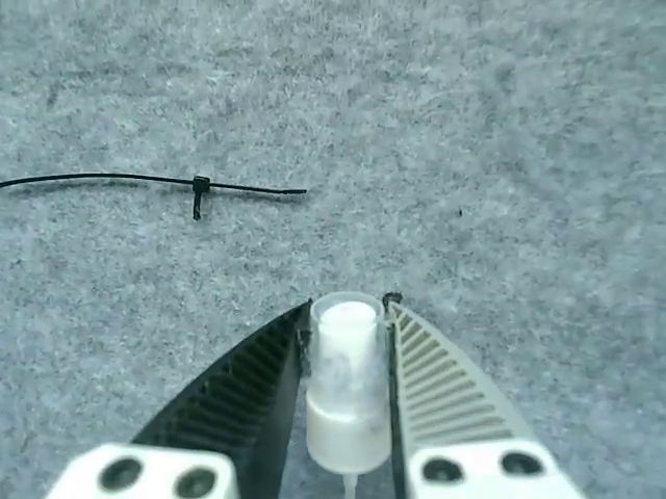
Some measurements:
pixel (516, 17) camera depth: 13.4 centimetres
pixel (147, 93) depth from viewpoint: 15.5 centimetres
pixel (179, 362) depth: 16.4 centimetres
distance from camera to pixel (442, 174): 14.1 centimetres
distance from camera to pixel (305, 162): 14.8 centimetres
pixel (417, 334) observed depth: 11.5 centimetres
